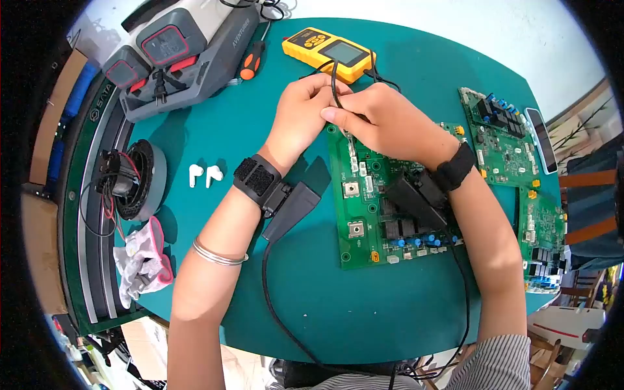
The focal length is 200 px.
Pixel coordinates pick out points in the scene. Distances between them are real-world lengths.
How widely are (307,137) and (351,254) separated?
0.438 ft

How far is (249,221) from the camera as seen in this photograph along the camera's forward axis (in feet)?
0.613

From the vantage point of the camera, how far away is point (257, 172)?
0.545ft

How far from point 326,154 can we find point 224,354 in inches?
32.18

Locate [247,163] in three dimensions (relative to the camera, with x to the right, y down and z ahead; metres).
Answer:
(-0.069, -0.030, 0.164)

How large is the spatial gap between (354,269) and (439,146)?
15.8 centimetres

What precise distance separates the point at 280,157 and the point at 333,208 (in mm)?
84

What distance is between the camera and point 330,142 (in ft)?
0.769

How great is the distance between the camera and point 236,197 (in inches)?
6.86

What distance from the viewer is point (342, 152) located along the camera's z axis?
233 mm

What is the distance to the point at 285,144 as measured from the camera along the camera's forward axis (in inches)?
6.94

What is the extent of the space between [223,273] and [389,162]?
0.741 feet

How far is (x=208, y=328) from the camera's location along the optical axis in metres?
0.152

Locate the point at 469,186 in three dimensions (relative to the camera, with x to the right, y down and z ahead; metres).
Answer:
(0.146, -0.012, 0.165)

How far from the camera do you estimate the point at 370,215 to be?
223mm

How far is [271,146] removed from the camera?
0.586 ft

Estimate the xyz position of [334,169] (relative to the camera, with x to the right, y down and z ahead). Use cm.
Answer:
(1.0, -3.3, 23.0)
